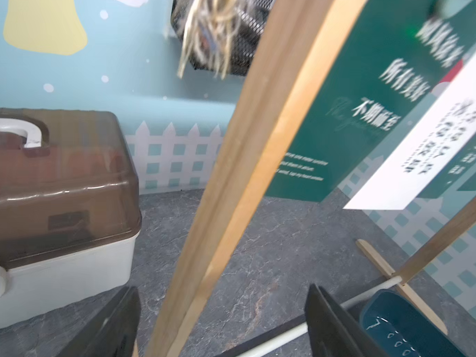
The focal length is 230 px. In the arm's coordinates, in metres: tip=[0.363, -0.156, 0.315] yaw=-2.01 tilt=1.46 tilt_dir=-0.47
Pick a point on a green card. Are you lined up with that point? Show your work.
Green card: pixel (402, 48)
Where the gripper would land if lowered vertically: below the image
Gap right in the image ≈ 0.065 m
Gap up in the image ≈ 0.071 m
Image right, in the arm's axes = (cos(yaw), sin(yaw)) = (cos(-2.01), sin(-2.01)) = (-0.425, -0.905)
Image up, in the arm's axes = (-sin(yaw), cos(yaw)) = (0.905, -0.425)
Move = gap right × image right + gap up × image up = 0.065 × (-0.425, -0.905) + 0.071 × (0.905, -0.425) = (0.037, -0.089) m
Target = tip + move = (0.363, -0.156) + (0.037, -0.089) = (0.400, -0.245) m
Length of the move = √(0.037² + (-0.089)²) = 0.096 m
Lined up (within 0.02 m)? 0.096 ≥ 0.02, so no
